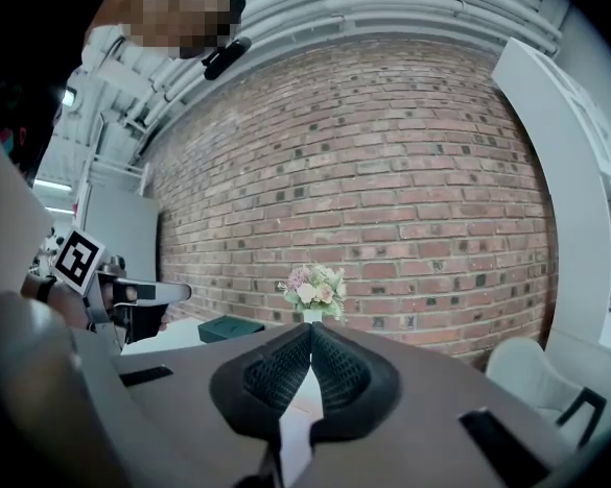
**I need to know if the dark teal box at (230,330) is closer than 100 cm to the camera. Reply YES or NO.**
YES

